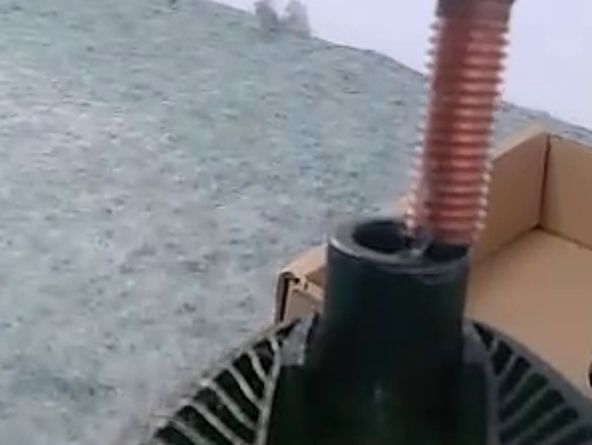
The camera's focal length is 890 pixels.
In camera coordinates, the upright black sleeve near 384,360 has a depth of 11.5 cm.
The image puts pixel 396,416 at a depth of 11.8 cm.
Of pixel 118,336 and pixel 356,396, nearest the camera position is pixel 356,396.
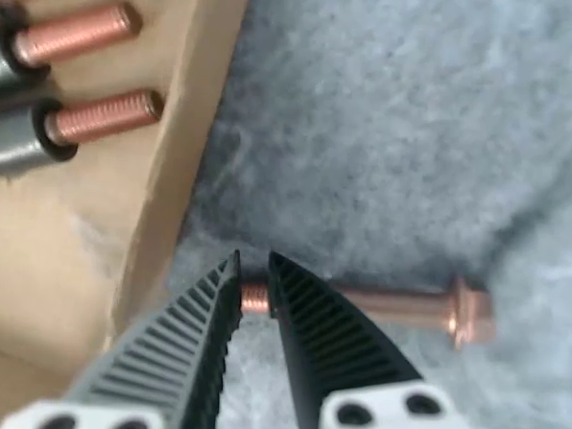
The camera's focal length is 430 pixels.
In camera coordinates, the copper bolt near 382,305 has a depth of 12.7 cm.
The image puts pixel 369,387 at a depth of 8.3 cm.
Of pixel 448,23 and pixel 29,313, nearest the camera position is pixel 448,23.
